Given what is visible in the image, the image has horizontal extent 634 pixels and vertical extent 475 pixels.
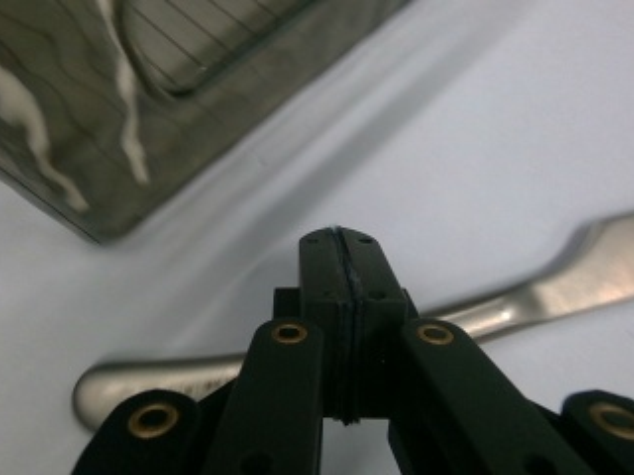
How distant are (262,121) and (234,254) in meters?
0.042

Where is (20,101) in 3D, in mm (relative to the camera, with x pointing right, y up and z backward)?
(-49, 22, -68)

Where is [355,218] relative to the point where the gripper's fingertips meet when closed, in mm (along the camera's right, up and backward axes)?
(7, 13, -10)

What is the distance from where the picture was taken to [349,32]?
13.4cm

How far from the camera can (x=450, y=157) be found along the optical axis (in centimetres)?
13.0

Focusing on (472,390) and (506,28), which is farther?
(506,28)

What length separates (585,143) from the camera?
13.2 cm

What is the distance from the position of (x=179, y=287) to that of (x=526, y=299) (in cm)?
9.3

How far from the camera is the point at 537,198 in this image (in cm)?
12.6

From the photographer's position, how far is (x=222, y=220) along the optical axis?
0.124 meters

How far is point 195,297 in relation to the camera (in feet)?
0.382

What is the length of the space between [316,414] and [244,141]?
96mm

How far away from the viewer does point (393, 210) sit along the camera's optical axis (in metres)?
0.125

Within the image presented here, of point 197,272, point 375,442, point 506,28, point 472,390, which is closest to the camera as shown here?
point 472,390

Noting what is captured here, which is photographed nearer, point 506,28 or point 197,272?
point 197,272

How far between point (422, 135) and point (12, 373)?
0.133m

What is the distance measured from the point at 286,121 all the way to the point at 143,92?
0.055 meters

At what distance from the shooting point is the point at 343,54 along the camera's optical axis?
5.53 inches

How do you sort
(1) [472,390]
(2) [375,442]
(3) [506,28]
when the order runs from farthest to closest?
(3) [506,28] → (2) [375,442] → (1) [472,390]

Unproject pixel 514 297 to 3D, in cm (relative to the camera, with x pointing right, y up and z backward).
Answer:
(5.2, -1.6, -11.5)

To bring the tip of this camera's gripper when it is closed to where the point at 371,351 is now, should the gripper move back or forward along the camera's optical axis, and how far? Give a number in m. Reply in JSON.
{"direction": "back", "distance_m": 0.037}

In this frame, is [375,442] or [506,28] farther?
[506,28]

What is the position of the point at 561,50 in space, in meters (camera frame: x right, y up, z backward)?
(0.080, 0.061, -0.143)

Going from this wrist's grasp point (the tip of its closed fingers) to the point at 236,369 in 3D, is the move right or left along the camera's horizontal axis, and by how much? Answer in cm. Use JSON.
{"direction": "left", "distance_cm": 2.2}

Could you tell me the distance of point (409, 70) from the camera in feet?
0.463

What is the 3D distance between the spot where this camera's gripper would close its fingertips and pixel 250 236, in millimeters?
26
